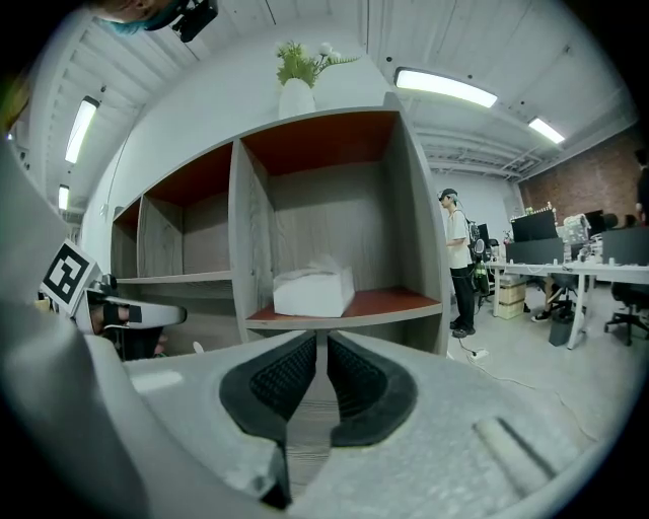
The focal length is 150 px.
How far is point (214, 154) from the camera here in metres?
0.200

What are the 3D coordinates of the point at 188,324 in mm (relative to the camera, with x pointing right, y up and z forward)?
(-397, -201, 345)

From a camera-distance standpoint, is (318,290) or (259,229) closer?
(318,290)

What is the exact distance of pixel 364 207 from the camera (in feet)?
0.941

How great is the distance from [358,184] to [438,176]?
3.624 meters

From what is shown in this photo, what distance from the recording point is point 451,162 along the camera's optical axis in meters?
2.267

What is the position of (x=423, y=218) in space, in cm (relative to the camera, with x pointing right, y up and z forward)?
(13.2, 5.1, 17.5)

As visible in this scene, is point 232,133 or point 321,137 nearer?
point 321,137

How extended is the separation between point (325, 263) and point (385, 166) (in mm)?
228

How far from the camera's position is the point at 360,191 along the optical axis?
0.288m

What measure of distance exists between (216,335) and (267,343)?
0.385 m

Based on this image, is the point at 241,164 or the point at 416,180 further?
the point at 241,164

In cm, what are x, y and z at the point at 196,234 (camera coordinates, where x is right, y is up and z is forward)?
(-34.1, 6.1, 34.3)

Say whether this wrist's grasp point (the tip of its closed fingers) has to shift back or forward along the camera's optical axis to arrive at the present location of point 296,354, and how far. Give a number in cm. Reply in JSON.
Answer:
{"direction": "back", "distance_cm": 2.6}

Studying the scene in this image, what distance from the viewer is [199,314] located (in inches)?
13.36

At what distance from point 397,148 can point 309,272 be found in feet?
0.780

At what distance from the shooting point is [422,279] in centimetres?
19.4

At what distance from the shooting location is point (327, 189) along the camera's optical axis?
297mm

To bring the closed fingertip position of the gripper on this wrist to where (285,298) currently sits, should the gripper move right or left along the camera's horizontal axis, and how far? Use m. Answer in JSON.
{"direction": "left", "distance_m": 0.039}

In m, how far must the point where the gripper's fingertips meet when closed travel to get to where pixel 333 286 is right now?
0.065

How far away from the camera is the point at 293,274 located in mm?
189

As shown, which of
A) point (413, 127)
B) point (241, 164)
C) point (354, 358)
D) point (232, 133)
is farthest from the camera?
point (232, 133)

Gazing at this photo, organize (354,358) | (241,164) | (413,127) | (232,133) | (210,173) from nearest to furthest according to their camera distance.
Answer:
(354,358) → (413,127) → (241,164) → (210,173) → (232,133)

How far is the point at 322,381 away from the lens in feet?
0.959

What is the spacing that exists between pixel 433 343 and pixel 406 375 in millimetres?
178

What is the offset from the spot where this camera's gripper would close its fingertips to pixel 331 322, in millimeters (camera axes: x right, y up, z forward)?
(17, -20, 55)

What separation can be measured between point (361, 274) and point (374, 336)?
5.18 inches
